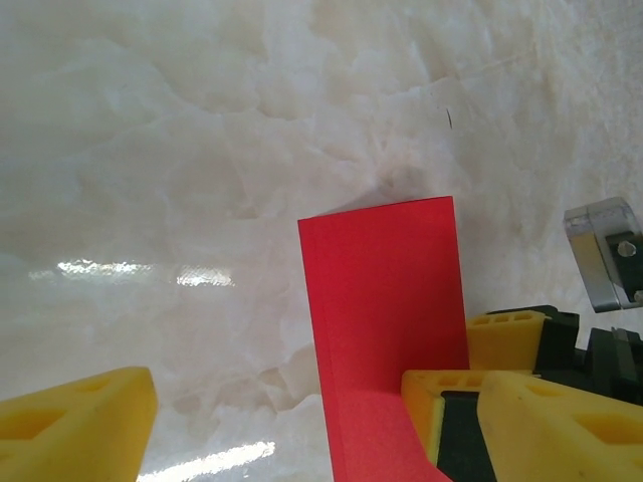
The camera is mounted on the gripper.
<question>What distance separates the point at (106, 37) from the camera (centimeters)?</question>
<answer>~13 centimeters</answer>
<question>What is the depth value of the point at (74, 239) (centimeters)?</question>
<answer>~12 centimeters</answer>
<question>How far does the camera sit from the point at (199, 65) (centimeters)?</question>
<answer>~15 centimeters</answer>
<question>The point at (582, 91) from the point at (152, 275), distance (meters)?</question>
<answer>~0.43 meters</answer>
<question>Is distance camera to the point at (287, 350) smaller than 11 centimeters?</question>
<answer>no</answer>
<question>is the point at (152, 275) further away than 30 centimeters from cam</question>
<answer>no</answer>
